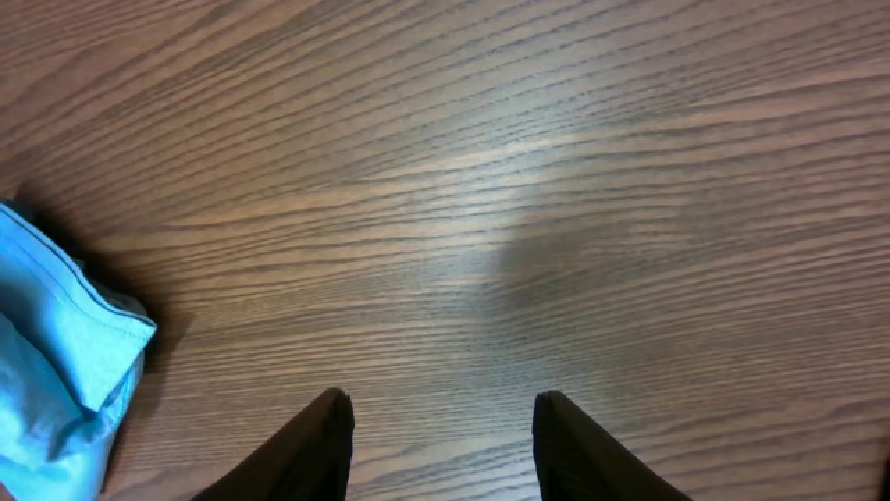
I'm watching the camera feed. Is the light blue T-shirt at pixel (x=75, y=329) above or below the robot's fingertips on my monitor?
The light blue T-shirt at pixel (x=75, y=329) appears above the robot's fingertips in the photo.
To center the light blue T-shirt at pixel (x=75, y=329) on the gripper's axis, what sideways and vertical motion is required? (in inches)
Shift 9.1 inches to the left and 3.6 inches down.
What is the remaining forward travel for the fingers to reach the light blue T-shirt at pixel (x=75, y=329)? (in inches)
Roughly 6.4 inches.
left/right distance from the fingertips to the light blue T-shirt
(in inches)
9.1 inches to the left, approximately.
